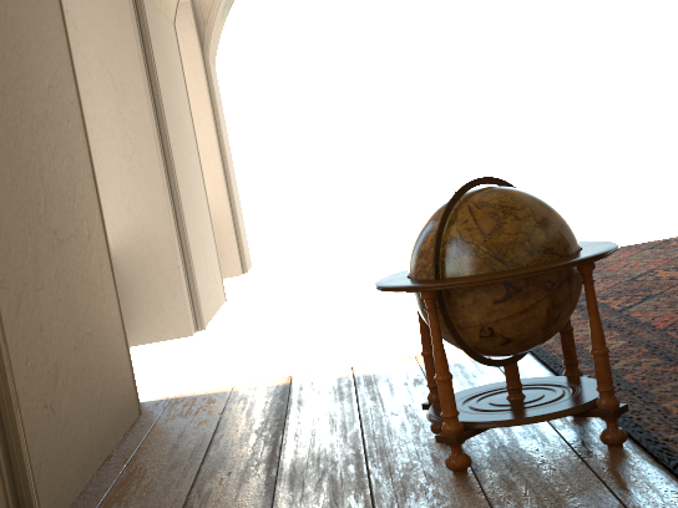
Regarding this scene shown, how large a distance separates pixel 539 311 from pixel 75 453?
2.91 meters

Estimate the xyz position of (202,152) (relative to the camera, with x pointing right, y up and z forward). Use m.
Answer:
(-2.57, 1.91, 20.71)

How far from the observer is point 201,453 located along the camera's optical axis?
698 centimetres

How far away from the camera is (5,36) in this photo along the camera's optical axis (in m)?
6.69

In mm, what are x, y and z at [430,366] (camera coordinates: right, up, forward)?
(520, -646, 6376)

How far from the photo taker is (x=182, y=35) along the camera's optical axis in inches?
809

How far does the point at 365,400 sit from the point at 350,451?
1.36 metres

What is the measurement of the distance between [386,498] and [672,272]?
22.0ft

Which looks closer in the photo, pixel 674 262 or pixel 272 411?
pixel 272 411

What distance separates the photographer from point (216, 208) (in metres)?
20.8

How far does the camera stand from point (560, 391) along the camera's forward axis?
600cm

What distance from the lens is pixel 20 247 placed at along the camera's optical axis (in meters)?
6.20

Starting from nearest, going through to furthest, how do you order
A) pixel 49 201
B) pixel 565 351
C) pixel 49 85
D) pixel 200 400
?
pixel 565 351 < pixel 49 201 < pixel 49 85 < pixel 200 400

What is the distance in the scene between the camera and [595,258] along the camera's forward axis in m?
5.52

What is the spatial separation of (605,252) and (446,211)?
0.80 meters

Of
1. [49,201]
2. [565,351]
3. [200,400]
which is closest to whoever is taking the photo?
[565,351]

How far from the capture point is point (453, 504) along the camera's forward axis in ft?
16.9

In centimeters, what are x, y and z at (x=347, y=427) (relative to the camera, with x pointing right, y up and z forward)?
(5, -111, 703)

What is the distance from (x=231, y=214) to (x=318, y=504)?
1582 centimetres

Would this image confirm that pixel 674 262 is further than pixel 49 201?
Yes

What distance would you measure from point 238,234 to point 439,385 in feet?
52.0

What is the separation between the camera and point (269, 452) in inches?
264

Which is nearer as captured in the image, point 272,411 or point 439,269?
point 439,269
